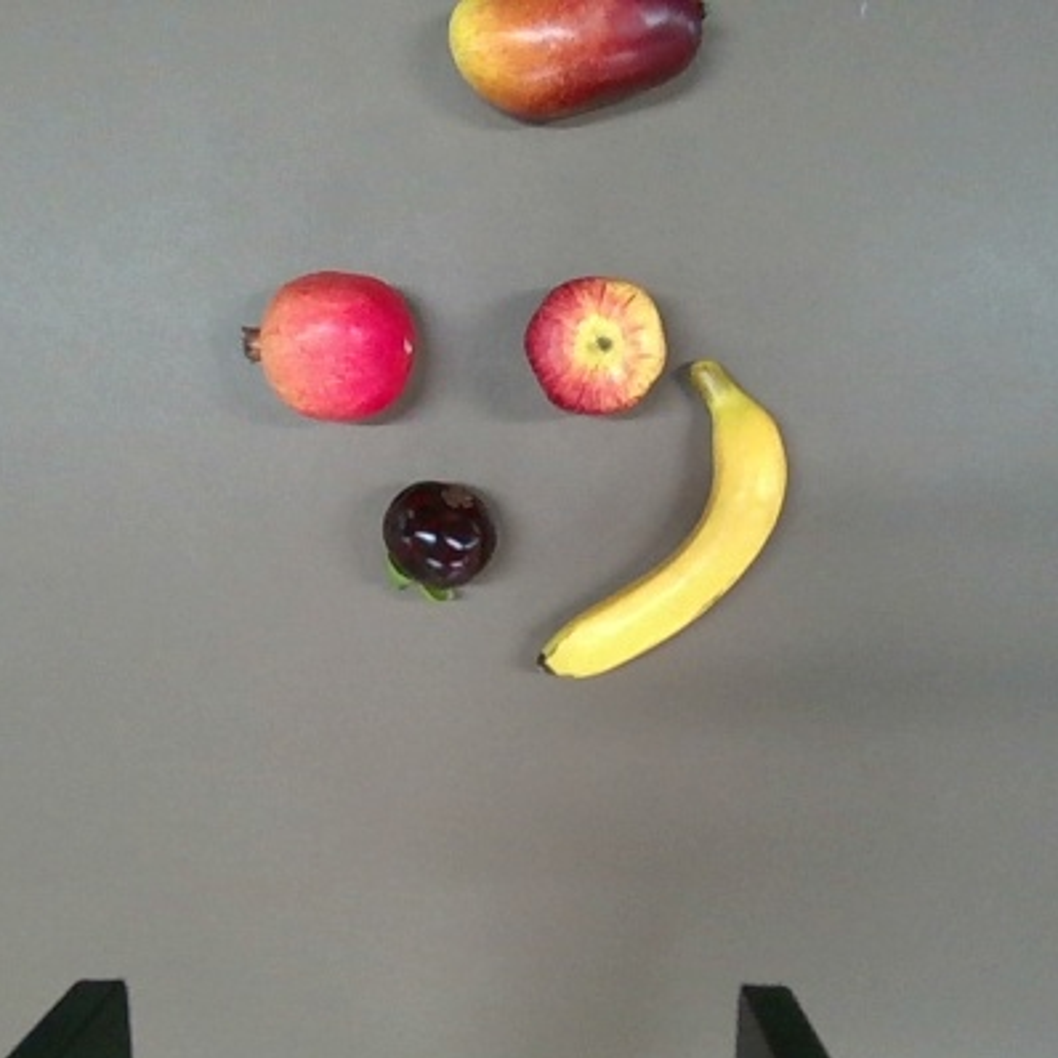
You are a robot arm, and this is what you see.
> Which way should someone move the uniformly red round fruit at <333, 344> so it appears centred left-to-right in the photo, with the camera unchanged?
right
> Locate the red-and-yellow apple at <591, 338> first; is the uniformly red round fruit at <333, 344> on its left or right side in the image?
left
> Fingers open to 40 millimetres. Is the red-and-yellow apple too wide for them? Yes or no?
yes
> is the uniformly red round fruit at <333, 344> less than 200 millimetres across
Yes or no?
yes
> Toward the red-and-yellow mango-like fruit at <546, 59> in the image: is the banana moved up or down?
up
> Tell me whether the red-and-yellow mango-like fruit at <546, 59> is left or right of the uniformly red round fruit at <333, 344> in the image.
right
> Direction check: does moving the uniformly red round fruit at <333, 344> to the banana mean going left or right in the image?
right
